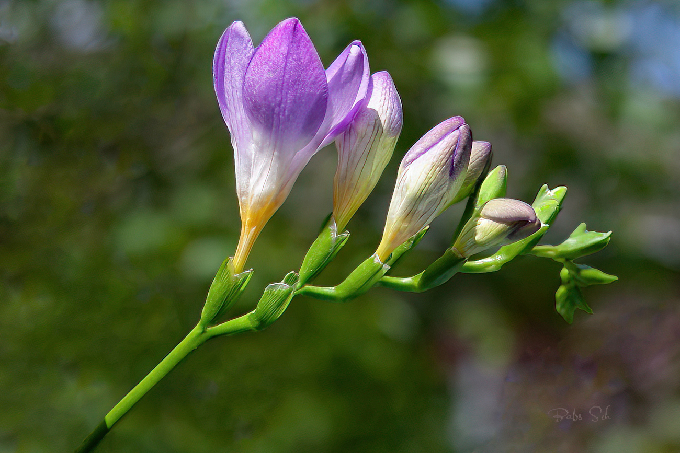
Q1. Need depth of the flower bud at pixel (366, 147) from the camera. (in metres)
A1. ~0.164 metres

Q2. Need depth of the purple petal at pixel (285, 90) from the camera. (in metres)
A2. ~0.146 metres

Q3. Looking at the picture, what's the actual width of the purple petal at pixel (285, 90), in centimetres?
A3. ~1.4 centimetres

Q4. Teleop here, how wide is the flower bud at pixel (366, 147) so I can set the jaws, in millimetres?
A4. ~11 millimetres

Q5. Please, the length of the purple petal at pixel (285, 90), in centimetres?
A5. ~2.4 centimetres

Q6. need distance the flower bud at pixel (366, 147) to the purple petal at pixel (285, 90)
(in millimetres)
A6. ~24 millimetres

